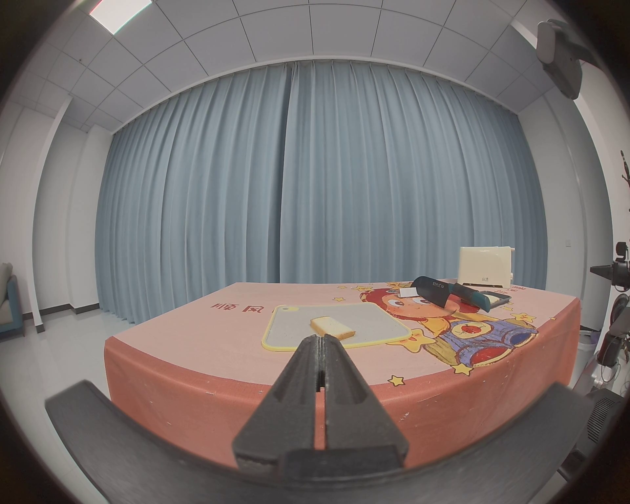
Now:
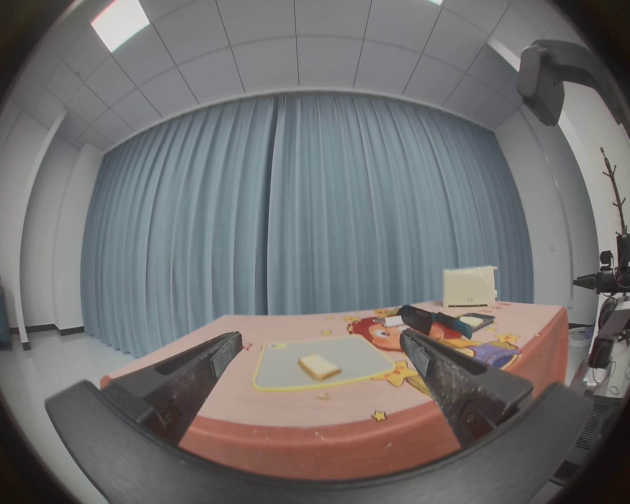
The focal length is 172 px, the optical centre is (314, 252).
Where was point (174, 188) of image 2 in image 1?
[186, 161]
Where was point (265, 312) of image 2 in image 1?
[277, 281]
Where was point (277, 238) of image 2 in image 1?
[291, 208]
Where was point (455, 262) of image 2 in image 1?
[471, 244]
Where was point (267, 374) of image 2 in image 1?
[278, 334]
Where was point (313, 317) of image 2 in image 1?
[325, 285]
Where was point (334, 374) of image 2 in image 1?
[347, 336]
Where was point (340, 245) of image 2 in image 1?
[354, 217]
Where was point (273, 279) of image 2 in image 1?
[286, 250]
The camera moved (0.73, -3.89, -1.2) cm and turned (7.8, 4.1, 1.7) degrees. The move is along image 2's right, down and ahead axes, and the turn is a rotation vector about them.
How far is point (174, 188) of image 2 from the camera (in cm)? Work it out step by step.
Match in image 1: (186, 161)
Lens distortion: too large to triangulate
Depth by eye: about 128.8 cm
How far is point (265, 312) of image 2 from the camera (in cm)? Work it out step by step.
Match in image 1: (277, 281)
Lens distortion: small
With the camera's turn undone = (277, 281) rotated by (-7.8, -4.1, -1.7) degrees = (264, 308)
Parallax in y = 308 - 312 = -4 px, too small to triangulate
Depth by eye: about 118.0 cm
